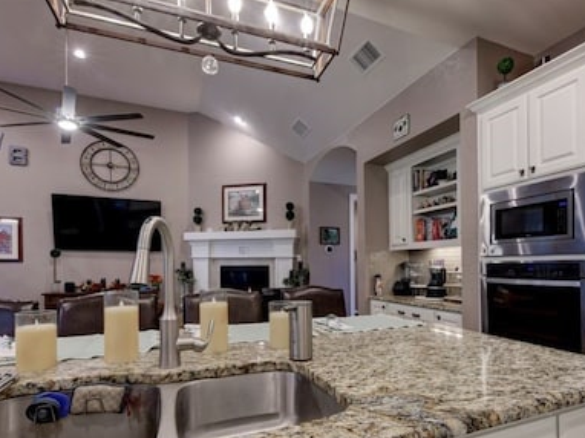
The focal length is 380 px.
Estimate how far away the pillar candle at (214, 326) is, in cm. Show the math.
Edges: (213, 300), (215, 353)
Actual size ~ 17.1 cm
Size in the image = sqrt((215 - 213)**2 + (353 - 300)**2) = 53 px
Distance = focal length * actual size / size in the image = 380 * 17.1 / 53 = 122.6 cm
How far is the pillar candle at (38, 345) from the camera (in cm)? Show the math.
Edges: (36, 324), (36, 374)
Actual size ~ 13.7 cm
Size in the image = 374 - 324 = 50 px
Distance = focal length * actual size / size in the image = 380 * 13.7 / 50 = 104.1 cm
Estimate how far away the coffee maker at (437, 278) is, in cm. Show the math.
Edges: (436, 260), (436, 297)
Actual size ~ 35.9 cm
Size in the image = 297 - 260 = 37 px
Distance = focal length * actual size / size in the image = 380 * 35.9 / 37 = 368.7 cm
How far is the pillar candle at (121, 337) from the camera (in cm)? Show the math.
Edges: (122, 304), (122, 363)
Actual size ~ 17.1 cm
Size in the image = 363 - 304 = 59 px
Distance = focal length * actual size / size in the image = 380 * 17.1 / 59 = 110.1 cm
